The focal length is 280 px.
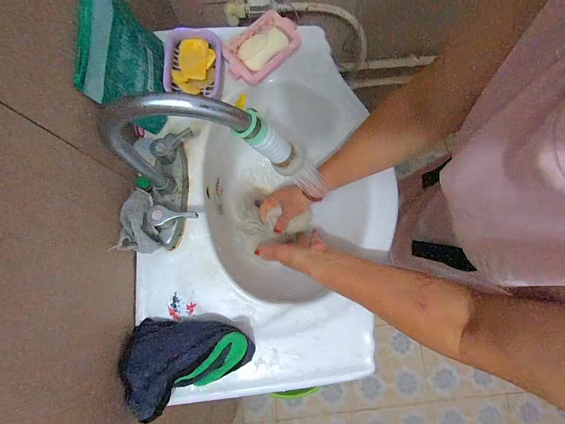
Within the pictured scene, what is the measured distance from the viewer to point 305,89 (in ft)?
1.725

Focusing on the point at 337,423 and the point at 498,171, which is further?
the point at 337,423

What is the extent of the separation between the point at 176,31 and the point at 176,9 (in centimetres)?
23.9

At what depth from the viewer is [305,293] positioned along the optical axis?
0.449m

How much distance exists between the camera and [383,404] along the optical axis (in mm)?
1083

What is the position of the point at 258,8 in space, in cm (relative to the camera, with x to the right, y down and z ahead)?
(-5.6, -47.9, 66.0)

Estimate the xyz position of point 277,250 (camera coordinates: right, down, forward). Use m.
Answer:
(-0.008, 0.061, 0.445)

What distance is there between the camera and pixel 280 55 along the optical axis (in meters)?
0.495

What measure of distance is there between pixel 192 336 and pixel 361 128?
38.0cm

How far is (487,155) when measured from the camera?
25.7 cm

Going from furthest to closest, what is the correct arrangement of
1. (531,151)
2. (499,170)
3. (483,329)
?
1. (483,329)
2. (499,170)
3. (531,151)

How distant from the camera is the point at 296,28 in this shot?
1.657 feet

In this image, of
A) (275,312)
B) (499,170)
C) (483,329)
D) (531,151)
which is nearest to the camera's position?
(531,151)

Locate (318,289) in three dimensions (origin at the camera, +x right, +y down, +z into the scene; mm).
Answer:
(59, 125, 451)

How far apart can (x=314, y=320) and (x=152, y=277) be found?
0.249 metres

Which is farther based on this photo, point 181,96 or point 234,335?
point 234,335

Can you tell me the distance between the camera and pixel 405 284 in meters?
0.337

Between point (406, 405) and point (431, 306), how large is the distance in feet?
3.459

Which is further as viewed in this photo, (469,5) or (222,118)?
(469,5)

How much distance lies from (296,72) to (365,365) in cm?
49.6

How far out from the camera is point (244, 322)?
0.417 m

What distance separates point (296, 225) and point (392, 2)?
24.35 inches

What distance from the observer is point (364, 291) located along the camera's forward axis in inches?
13.98
